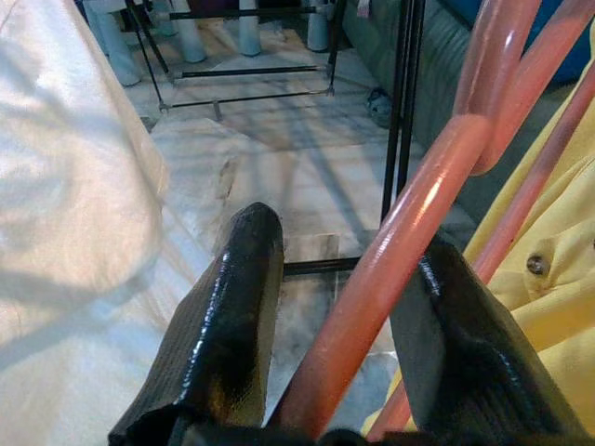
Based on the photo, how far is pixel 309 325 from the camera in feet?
2.717

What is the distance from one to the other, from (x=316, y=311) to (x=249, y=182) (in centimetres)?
43.0

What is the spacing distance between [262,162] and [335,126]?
0.266 metres

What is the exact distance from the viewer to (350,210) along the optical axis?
39.86 inches

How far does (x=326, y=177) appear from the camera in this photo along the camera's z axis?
42.47 inches

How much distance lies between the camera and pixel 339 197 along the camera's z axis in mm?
1036

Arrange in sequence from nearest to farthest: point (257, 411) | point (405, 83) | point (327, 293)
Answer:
point (257, 411) < point (405, 83) < point (327, 293)

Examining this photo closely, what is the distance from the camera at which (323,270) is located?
0.869 m

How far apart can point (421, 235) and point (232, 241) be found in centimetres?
3.7

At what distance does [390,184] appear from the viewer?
0.778 metres

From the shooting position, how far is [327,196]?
1.038 metres

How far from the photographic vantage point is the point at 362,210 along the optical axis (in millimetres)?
1013

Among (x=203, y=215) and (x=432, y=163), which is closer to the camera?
(x=432, y=163)

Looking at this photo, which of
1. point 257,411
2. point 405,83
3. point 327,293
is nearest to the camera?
point 257,411

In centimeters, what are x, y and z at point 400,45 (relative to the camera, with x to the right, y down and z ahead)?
(17.2, -29.1, 63.6)

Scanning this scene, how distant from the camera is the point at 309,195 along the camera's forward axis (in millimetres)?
1041

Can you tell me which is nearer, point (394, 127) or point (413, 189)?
point (413, 189)

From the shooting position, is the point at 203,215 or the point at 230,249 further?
the point at 203,215

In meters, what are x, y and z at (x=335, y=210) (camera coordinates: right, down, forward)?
(0.098, -0.018, 1.011)

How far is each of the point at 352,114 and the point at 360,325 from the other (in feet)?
4.040

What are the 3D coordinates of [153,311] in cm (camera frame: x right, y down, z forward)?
(-11.1, 7.3, 28.9)

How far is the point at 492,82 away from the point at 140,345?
282mm

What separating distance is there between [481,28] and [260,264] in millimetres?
63
